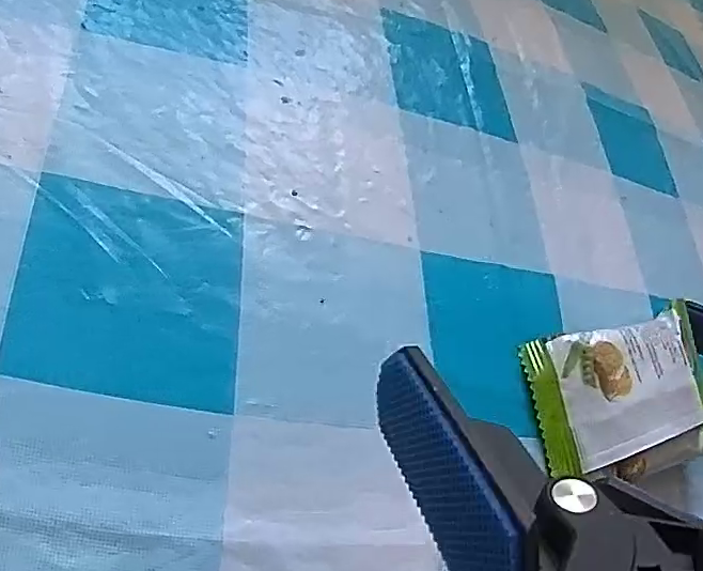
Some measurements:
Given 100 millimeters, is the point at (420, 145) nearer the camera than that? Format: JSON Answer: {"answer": false}
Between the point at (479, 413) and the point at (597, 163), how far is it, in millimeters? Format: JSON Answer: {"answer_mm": 142}
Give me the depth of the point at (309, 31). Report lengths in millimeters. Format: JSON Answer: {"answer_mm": 225}
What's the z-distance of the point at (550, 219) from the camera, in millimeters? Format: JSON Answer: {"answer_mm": 236}
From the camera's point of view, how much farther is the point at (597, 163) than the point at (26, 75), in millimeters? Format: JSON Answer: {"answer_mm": 107}
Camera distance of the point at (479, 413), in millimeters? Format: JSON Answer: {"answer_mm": 183}
